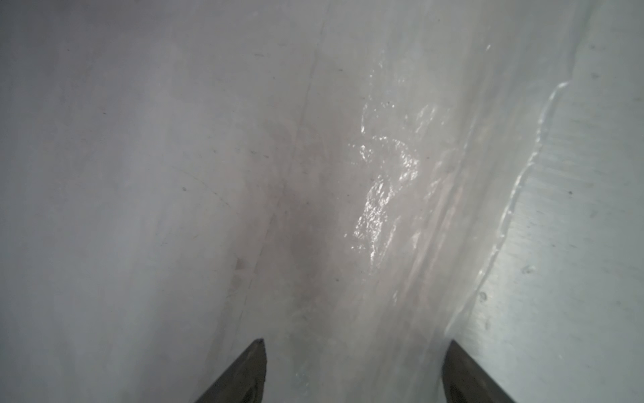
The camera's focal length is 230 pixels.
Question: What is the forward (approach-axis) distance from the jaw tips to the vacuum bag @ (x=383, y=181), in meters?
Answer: 0.038 m

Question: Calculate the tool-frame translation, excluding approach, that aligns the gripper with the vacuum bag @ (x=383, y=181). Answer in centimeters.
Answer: right: 2.4 cm; up: 5.0 cm

